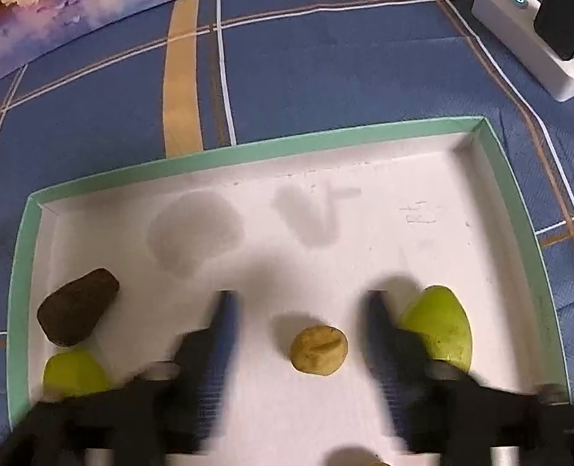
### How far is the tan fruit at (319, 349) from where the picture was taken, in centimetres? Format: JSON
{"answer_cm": 16.0}

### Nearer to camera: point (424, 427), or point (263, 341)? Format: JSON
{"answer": "point (424, 427)"}

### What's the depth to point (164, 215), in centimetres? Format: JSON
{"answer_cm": 21.9}

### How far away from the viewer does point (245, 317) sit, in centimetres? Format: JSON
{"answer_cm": 19.1}

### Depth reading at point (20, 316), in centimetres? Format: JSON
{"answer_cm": 18.7}

